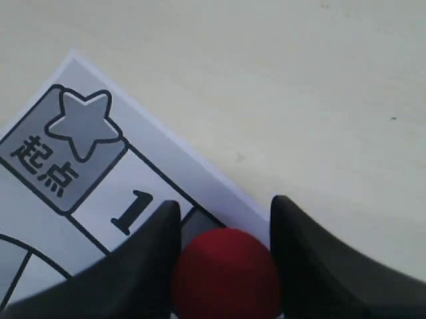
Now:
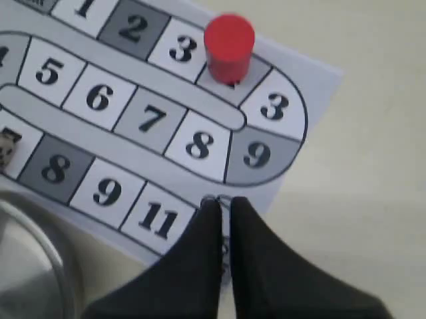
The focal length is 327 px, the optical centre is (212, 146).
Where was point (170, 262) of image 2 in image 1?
on the gripper
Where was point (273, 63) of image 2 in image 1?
out of view
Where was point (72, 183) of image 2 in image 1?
out of view
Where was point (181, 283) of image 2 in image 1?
on the gripper
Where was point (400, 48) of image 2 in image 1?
out of view
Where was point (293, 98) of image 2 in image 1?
out of view
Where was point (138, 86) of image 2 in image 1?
out of view
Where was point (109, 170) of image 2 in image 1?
out of view
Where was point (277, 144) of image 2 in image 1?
out of view
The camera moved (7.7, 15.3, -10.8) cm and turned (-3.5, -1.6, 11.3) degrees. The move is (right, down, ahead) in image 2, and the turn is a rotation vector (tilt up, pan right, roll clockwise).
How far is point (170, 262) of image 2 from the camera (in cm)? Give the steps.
Same point in image 1: it moves with the camera, so can't triangulate
Depth ≈ 7.4 cm
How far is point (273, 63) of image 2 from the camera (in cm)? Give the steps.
Same point in image 1: out of view, so can't triangulate
Depth ≈ 26.6 cm
